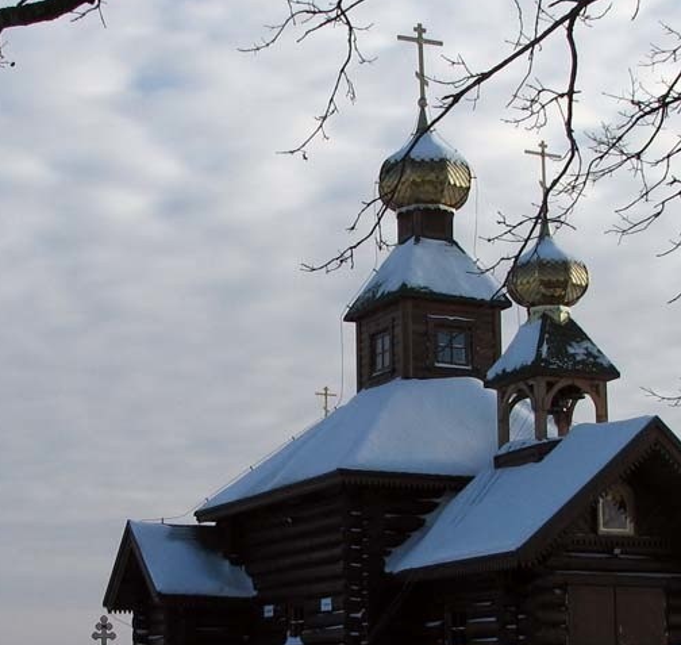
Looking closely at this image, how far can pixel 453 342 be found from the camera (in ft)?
99.7

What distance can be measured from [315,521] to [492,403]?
15.7 ft

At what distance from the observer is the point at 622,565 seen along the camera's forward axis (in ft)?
79.0

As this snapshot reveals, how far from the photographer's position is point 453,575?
76.7ft

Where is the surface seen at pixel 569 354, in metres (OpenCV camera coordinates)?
(3.96, 0.56, 25.75)

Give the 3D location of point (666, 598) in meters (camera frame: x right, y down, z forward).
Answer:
(5.43, 4.59, 24.57)

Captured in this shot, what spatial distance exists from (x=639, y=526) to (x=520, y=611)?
2754 mm

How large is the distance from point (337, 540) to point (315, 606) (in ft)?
4.88

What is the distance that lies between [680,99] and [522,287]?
660 inches

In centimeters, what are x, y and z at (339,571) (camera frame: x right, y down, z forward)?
(-1, 425, 2546)

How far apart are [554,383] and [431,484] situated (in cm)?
277

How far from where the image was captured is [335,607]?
84.1 feet

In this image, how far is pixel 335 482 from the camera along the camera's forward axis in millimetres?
25193

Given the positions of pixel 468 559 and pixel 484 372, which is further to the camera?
pixel 484 372

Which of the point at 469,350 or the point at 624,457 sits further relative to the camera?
the point at 469,350

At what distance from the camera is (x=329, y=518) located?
2618 cm

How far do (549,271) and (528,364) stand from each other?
2.26 metres

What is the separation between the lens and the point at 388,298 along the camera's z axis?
30.3 m

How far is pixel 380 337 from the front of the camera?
31088 millimetres

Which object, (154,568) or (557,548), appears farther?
(154,568)

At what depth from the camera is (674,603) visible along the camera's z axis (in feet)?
80.8
